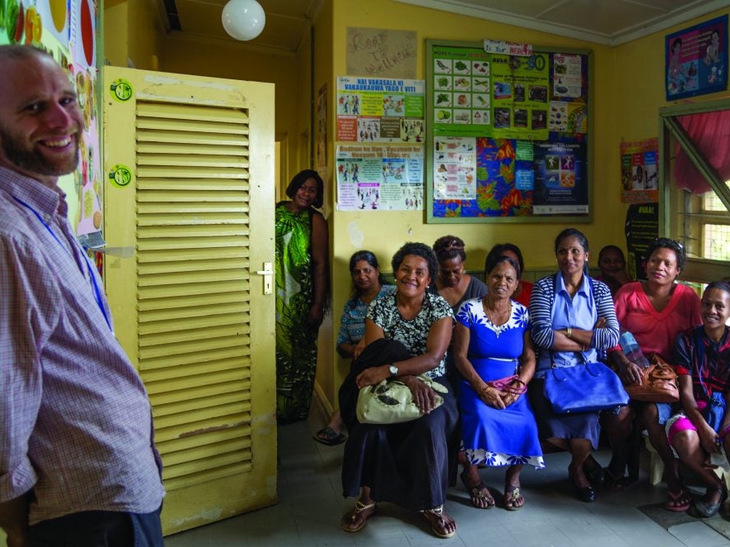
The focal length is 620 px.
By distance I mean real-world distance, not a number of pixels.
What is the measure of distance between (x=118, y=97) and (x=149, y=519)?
1636mm

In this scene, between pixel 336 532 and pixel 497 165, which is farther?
pixel 497 165

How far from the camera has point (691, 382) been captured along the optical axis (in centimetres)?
273

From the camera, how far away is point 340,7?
3.48 meters

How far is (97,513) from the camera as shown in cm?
107

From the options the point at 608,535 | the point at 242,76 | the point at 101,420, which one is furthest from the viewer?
the point at 242,76

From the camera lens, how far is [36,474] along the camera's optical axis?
39.9 inches

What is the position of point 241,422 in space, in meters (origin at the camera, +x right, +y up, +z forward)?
(-0.51, -0.62, 2.60)

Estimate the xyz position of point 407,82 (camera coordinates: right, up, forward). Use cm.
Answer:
(25, 110, 360)

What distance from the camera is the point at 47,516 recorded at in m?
1.04

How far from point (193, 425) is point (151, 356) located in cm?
34

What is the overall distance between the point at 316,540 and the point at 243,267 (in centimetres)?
111

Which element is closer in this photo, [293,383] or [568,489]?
[568,489]

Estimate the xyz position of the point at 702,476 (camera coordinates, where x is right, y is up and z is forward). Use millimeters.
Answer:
(1424, -857, 2624)

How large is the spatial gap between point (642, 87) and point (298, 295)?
7.91ft

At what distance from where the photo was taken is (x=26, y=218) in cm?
101

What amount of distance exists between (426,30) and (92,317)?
121 inches

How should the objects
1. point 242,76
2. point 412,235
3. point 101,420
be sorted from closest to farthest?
point 101,420, point 412,235, point 242,76

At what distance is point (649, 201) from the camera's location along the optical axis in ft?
12.3

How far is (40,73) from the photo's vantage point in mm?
1042

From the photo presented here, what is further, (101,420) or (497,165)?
(497,165)

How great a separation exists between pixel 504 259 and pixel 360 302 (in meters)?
0.88

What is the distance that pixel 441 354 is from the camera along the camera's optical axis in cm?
266
